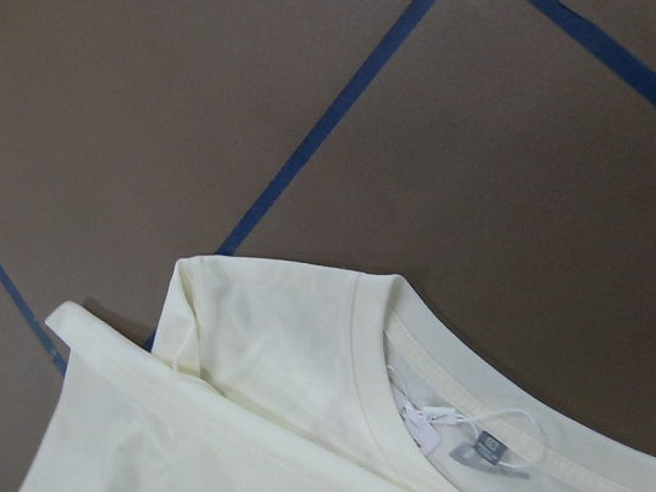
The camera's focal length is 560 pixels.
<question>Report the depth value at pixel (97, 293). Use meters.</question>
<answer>Approximately 0.405 meters</answer>
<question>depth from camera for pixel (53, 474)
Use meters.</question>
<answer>Approximately 0.434 meters</answer>
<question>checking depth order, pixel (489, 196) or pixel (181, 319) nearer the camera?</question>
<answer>Pixel (489, 196)</answer>
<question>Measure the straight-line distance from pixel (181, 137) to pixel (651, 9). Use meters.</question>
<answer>Approximately 0.267 meters</answer>
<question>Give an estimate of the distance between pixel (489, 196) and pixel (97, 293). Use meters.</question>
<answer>Approximately 0.283 meters</answer>
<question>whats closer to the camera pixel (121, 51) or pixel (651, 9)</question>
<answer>Pixel (651, 9)</answer>
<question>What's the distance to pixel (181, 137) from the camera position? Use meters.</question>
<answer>Approximately 0.363 meters</answer>
